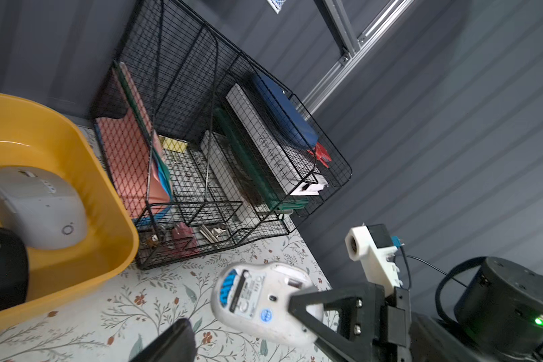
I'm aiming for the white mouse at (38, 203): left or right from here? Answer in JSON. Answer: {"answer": "left"}
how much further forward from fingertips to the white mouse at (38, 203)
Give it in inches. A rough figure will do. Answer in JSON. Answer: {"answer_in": 6}
